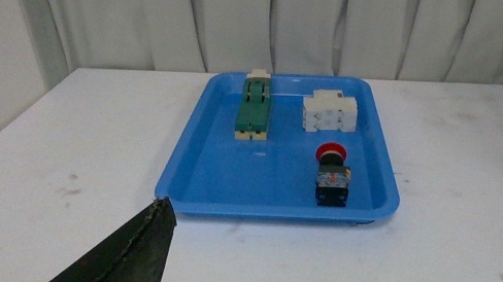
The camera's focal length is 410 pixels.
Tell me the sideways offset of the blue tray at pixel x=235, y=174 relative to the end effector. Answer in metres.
left 0.085 meters
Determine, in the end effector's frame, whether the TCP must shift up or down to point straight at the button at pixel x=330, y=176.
down
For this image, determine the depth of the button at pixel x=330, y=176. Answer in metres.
0.468 meters
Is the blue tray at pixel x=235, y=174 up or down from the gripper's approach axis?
down
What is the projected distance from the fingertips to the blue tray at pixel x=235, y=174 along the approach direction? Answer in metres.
0.334 meters
